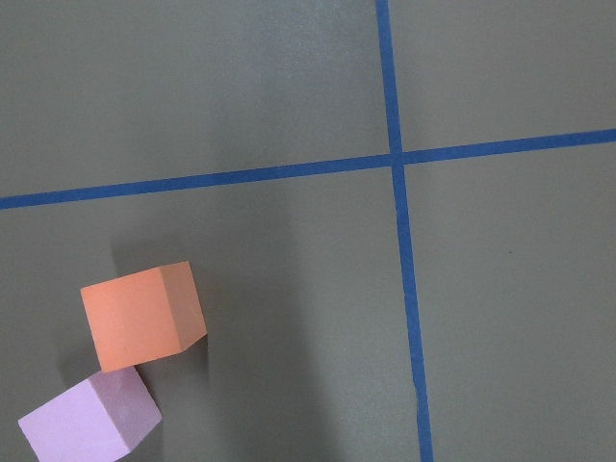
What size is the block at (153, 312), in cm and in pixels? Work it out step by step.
Physical size ~ 8.0 cm
Edge pixels: (91, 330), (198, 301)
Size in the image = sqrt((198 - 91)**2 + (330 - 301)**2) = 111 px
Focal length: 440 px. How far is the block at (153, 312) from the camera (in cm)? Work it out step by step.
Distance = focal length * physical size / size in the image = 440 * 8.0 / 111 = 31.7 cm
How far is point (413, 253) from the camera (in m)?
0.358
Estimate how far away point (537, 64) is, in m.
0.352
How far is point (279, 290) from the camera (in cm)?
36.5
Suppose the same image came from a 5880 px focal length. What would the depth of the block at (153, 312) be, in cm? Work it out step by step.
Distance = focal length * physical size / size in the image = 5880 * 8.0 / 111 = 423.8 cm
